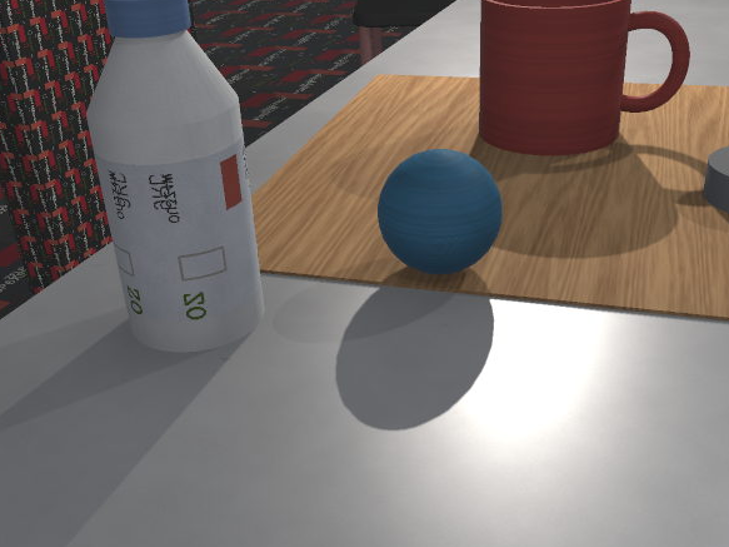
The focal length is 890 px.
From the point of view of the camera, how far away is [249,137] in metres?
2.78

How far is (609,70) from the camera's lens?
52.9 cm

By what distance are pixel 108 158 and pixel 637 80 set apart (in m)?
0.47

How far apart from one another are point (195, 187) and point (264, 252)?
0.360ft

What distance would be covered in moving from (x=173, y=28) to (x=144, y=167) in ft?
0.17

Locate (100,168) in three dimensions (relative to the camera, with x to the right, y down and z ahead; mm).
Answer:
(-102, -40, 346)

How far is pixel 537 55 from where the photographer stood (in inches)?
20.43

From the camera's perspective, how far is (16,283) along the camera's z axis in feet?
6.49

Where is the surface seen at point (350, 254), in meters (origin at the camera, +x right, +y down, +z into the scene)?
(-0.007, -0.009, 0.439)

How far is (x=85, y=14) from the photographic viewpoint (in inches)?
59.46

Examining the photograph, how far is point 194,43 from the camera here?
0.34 m

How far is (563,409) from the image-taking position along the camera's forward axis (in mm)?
322

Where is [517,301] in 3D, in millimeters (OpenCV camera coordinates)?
(67, 12, 394)

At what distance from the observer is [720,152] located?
483 millimetres

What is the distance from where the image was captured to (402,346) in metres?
0.37
